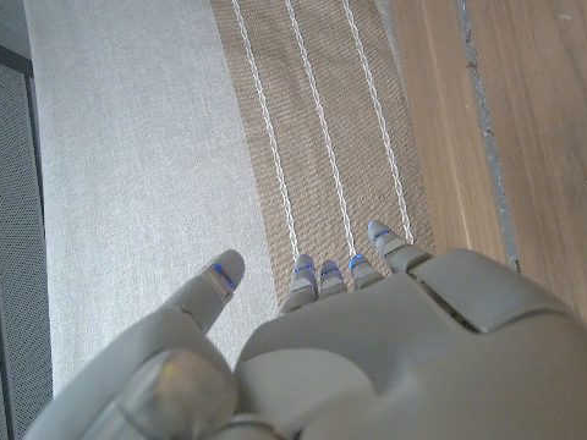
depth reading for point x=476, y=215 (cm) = 27.7
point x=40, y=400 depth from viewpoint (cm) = 105.3
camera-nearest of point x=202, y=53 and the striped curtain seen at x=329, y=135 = striped curtain seen at x=329, y=135
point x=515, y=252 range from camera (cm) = 21.2
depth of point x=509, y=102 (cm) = 19.1
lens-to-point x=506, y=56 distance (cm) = 18.6
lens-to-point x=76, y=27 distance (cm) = 70.2
